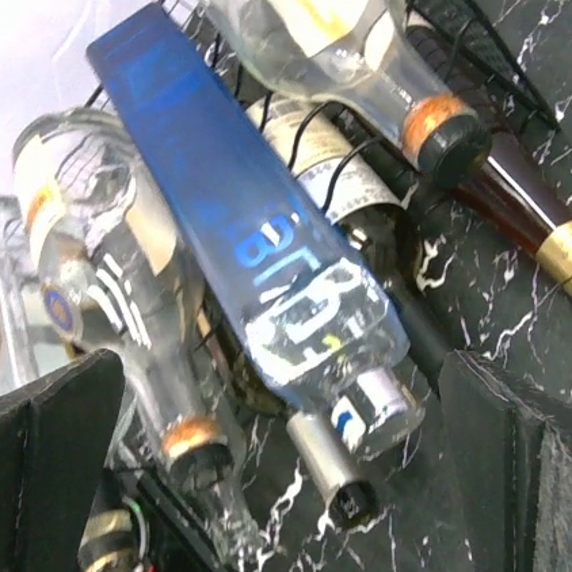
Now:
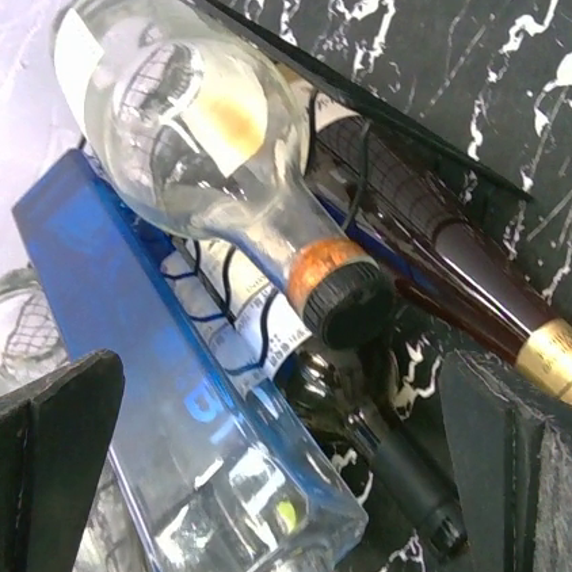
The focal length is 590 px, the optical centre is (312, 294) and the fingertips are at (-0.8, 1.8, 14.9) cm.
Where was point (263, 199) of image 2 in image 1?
[381, 58]
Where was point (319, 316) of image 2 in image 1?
[435, 152]
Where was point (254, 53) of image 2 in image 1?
out of view
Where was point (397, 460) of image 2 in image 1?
[418, 321]
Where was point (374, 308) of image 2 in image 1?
[475, 155]
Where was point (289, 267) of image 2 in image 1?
[407, 115]
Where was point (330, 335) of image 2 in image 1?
[442, 168]
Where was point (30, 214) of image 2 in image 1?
[107, 55]
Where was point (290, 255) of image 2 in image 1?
[408, 105]
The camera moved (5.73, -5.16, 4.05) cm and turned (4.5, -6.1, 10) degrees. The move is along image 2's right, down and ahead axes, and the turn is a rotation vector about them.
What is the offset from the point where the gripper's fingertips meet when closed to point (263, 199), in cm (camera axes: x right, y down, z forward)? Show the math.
Match in image 1: (381, 58)
Lens distortion: small
With the camera's turn undone = (381, 58) rotated by (-4.5, 6.1, -10) degrees = (405, 94)
Parallax in x = 405 - 263 = 142 px
Pixels from centre = 405 - 312 = 93 px
Depth = (focal length * move right - pixels from centre * move ahead) / parallax = (590 * 5.73 - 93 * 4.05) / 142 = (3380.7 - 376.65) / 142 = 3004.05 / 142 = 21.2 cm
Right of the camera = (x - centre x) * depth / focal length = (263 - 312) * 21.2 / 590 = -1.8 cm
Down from the camera = (y - centre y) * depth / focal length = (199 - 294) * 21.2 / 590 = -3.4 cm
Offset = (right, down, depth) - fingertips = (-1.8, -3.4, 21.2) - (-0.8, 1.8, 14.9) = (-1.0, -5.2, 6.3) cm
Would closing now pinch that exact spot? no
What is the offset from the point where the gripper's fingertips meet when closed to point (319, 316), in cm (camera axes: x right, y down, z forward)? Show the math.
Match in image 1: (435, 152)
Lens distortion: small
With the camera's turn undone = (435, 152) rotated by (-4.5, 6.1, -10) degrees = (476, 172)
Parallax in x = 476 - 319 = 157 px
Pixels from centre = 476 - 312 = 164 px
Depth = (focal length * move right - pixels from centre * move ahead) / parallax = (590 * 5.73 - 164 * 4.05) / 157 = (3380.7 - 664.2) / 157 = 2716.5 / 157 = 17.3 cm
Right of the camera = (x - centre x) * depth / focal length = (319 - 312) * 17.3 / 590 = 0.2 cm
Down from the camera = (y - centre y) * depth / focal length = (316 - 294) * 17.3 / 590 = 0.6 cm
Offset = (right, down, depth) - fingertips = (0.2, 0.6, 17.3) - (-0.8, 1.8, 14.9) = (1.0, -1.2, 2.4) cm
Would closing now pinch that exact spot? no
